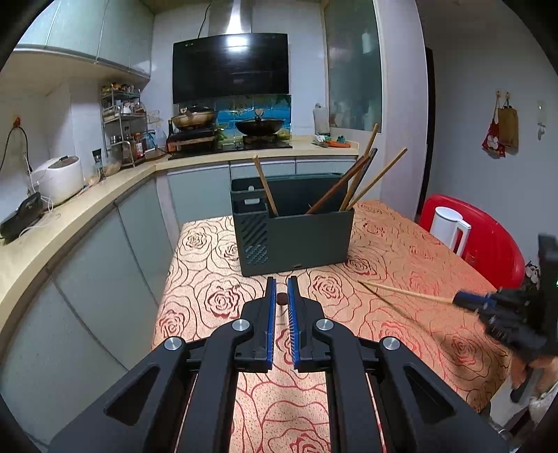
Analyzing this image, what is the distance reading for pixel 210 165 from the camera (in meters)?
1.090

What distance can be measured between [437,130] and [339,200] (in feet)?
7.409

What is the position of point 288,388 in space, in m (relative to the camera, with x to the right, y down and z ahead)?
(0.012, 0.183, 0.201)

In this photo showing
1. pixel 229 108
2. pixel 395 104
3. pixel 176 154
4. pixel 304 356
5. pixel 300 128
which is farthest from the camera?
pixel 300 128

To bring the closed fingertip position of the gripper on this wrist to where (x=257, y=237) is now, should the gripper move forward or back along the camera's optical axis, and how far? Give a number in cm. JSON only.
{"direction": "forward", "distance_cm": 21.9}

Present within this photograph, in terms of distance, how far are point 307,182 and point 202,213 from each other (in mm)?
986

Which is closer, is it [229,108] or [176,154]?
[176,154]

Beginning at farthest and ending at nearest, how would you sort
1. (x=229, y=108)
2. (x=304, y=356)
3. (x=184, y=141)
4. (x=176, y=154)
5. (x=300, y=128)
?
(x=300, y=128) → (x=229, y=108) → (x=176, y=154) → (x=184, y=141) → (x=304, y=356)

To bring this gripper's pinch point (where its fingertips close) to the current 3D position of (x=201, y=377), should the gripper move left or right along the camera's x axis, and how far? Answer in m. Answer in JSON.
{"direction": "left", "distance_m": 0.023}

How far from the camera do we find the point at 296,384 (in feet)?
0.674

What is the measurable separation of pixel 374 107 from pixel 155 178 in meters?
1.263

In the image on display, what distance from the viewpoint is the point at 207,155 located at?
106.7cm

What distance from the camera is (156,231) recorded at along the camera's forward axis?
41.34 inches

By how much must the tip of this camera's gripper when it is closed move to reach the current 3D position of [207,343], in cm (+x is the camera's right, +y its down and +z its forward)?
(-2.5, 0.5, -6.4)

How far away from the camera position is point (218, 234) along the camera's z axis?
530mm

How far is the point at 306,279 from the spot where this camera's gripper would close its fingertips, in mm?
254

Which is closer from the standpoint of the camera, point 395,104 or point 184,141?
point 395,104

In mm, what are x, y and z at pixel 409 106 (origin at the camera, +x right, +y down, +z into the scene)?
(665, -634, 806)

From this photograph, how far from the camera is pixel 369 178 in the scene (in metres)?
1.101

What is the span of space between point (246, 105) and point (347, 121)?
0.756 meters

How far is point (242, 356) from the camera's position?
0.065 m

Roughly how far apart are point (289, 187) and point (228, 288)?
20.4 centimetres

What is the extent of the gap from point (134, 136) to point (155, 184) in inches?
19.96

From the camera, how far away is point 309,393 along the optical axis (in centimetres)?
19.4

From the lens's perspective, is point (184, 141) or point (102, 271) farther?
point (184, 141)

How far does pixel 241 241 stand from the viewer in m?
0.350

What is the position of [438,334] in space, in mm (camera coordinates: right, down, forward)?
(246, 159, 233)
